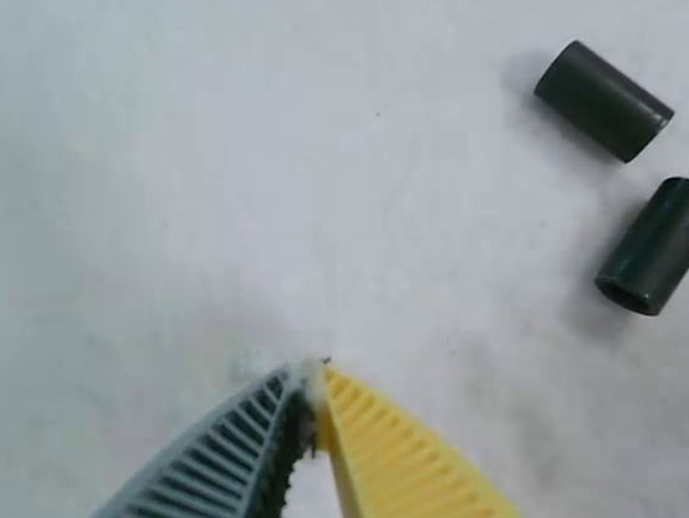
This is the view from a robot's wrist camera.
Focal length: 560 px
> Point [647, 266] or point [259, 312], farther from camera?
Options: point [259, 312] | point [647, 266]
point [259, 312]
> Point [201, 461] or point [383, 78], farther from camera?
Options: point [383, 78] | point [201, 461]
point [383, 78]
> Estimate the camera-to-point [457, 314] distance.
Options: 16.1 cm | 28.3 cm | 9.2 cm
16.1 cm
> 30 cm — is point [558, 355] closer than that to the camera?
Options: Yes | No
Yes
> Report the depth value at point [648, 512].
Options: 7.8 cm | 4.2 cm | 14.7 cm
14.7 cm
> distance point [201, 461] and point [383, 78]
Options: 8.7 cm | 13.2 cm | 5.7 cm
13.2 cm
